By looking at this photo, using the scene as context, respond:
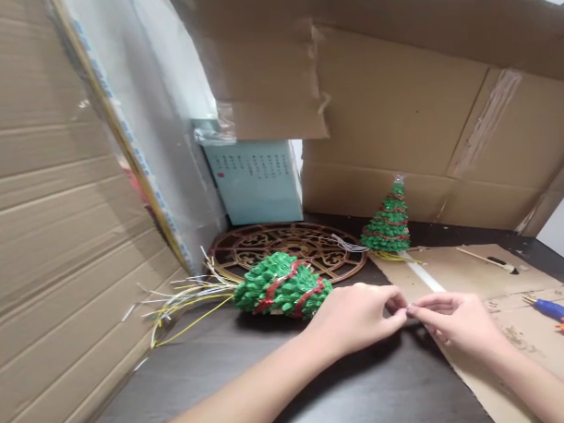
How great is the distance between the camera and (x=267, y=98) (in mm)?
556

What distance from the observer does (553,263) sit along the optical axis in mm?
484

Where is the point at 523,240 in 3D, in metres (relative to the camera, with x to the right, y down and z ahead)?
(0.623, 0.092, 0.625)

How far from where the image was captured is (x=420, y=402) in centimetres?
24.4

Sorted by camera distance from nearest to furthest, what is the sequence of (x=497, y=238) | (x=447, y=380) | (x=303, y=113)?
(x=447, y=380)
(x=303, y=113)
(x=497, y=238)

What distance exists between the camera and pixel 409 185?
0.66m

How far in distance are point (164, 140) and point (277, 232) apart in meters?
0.27

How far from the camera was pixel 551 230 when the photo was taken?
1.890ft

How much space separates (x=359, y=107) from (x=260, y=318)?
0.50 meters

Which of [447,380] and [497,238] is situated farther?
[497,238]

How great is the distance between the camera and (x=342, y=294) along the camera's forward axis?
0.32 m

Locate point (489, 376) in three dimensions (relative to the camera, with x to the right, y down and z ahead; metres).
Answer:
(0.219, 0.245, 0.249)

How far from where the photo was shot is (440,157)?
0.59m

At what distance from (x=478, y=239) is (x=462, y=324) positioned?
0.47 metres

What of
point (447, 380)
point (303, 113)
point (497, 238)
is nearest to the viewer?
point (447, 380)

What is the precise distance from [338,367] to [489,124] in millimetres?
630

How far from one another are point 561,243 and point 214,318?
0.75 meters

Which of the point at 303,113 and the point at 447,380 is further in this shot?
the point at 303,113

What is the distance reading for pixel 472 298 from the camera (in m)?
0.30

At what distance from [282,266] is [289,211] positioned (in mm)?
308

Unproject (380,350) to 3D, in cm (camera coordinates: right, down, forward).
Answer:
(10.9, 22.2, 31.9)

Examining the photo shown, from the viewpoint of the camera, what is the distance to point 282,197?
65.5 cm
